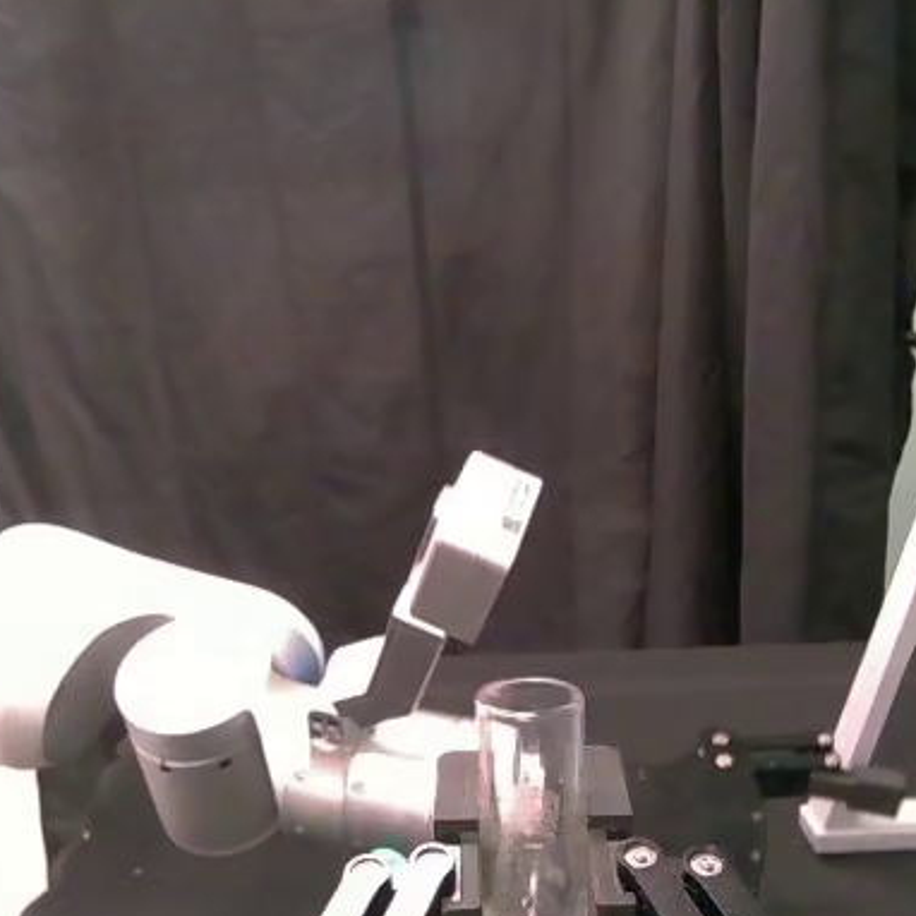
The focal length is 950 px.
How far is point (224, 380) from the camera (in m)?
1.24
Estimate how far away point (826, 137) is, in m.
0.79
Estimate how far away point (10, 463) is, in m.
1.30
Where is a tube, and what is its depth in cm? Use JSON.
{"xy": [533, 794], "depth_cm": 14.6}
